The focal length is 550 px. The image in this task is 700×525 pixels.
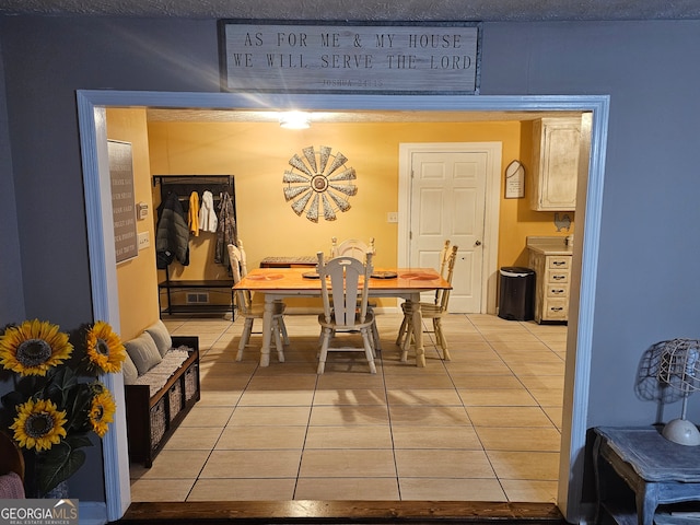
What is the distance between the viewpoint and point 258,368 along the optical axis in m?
4.51

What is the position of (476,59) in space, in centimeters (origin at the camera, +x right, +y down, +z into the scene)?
(50, -81, 217)

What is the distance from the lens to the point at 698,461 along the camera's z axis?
6.89ft

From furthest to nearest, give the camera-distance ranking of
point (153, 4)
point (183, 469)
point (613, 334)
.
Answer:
1. point (183, 469)
2. point (613, 334)
3. point (153, 4)

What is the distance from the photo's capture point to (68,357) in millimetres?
2160

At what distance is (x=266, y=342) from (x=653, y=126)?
10.6ft

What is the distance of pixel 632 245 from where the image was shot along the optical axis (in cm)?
230

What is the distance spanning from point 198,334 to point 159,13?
3.98 metres

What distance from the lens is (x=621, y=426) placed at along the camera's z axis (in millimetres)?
2422

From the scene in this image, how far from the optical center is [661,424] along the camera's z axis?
242 cm

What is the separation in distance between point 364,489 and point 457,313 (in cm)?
394

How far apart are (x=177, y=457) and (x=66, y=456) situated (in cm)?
100

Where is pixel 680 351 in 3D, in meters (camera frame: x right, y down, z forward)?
(1.38, 0.37, 2.27)

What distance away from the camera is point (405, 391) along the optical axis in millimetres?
4016

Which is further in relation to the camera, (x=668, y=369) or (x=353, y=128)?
(x=353, y=128)

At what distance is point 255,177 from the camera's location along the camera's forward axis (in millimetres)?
6273

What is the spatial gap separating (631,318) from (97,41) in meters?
2.47

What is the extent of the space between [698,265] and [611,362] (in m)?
0.54

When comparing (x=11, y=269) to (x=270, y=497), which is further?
(x=270, y=497)

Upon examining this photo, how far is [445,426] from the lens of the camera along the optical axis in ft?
11.3

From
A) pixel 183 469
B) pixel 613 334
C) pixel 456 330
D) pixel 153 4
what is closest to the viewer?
pixel 153 4

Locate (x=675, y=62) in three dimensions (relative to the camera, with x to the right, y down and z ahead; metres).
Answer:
(1.30, -0.80, 2.18)

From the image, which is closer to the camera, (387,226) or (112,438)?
(112,438)
